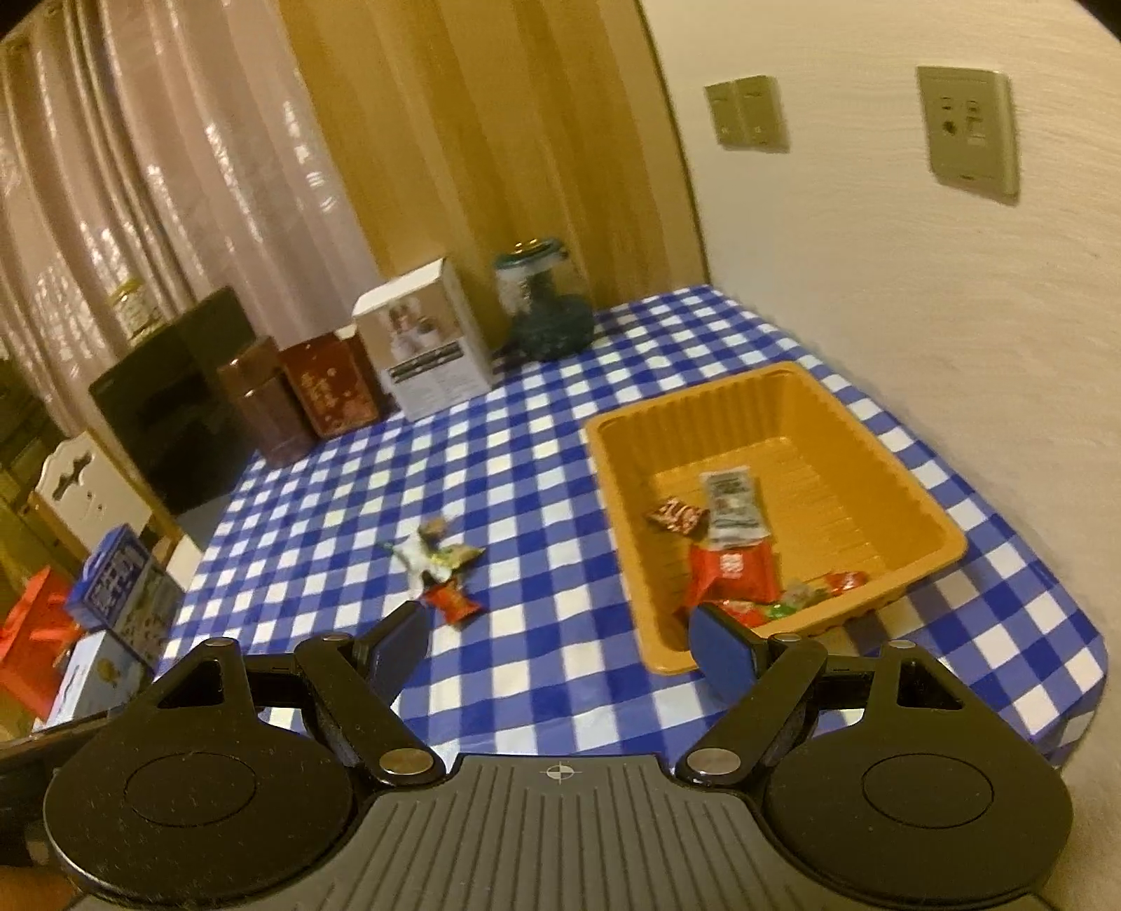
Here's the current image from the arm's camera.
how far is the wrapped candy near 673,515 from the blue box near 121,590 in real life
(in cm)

104.0 cm.

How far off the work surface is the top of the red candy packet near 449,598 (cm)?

1.5 cm.

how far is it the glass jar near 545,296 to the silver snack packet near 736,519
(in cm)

44.2 cm.

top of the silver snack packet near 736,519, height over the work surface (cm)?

2.4 cm.

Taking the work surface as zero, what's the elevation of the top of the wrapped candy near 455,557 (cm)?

2.0 cm.

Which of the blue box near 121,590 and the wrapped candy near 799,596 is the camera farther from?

The blue box.

